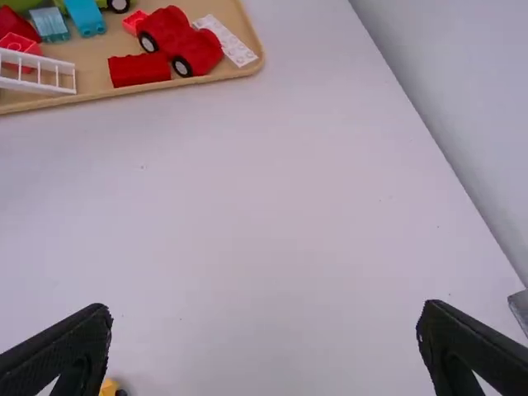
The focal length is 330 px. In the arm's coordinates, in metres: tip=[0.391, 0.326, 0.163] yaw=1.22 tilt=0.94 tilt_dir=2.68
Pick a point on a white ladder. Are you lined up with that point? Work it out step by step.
White ladder: at (25, 59)
Where the gripper would land if it went straight down: (233, 353)
Error right in the picture ≈ -0.226 m
Error up in the picture ≈ 0.272 m
Picture right, in the arm's axes = (cos(yaw), sin(yaw)) = (cos(1.22), sin(1.22)) = (0.344, 0.939)
Picture up, in the arm's axes = (-sin(yaw), cos(yaw)) = (-0.939, 0.344)
Move = error right × picture right + error up × picture up = -0.226 × (0.344, 0.939) + 0.272 × (-0.939, 0.344) = (-0.333, -0.119) m
New position = tip + move = (0.391, 0.326) + (-0.333, -0.119) = (0.058, 0.207) m
Distance to move = √((-0.333)² + (-0.119)²) = 0.354 m
Lined up (within 0.02 m)? 0.354 ≥ 0.02, so no
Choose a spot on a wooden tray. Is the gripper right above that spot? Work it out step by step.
Wooden tray: at (88, 54)
Where the gripper would land if it went straight down: (233, 353)
Error right in the picture ≈ -0.185 m
Error up in the picture ≈ 0.322 m
Picture right, in the arm's axes = (cos(yaw), sin(yaw)) = (cos(1.22), sin(1.22)) = (0.344, 0.939)
Picture up, in the arm's axes = (-sin(yaw), cos(yaw)) = (-0.939, 0.344)
Move = error right × picture right + error up × picture up = -0.185 × (0.344, 0.939) + 0.322 × (-0.939, 0.344) = (-0.366, -0.063) m
New position = tip + move = (0.391, 0.326) + (-0.366, -0.063) = (0.025, 0.263) m
Distance to move = √((-0.366)² + (-0.063)²) = 0.371 m
Lined up (within 0.02 m)? 0.371 ≥ 0.02, so no
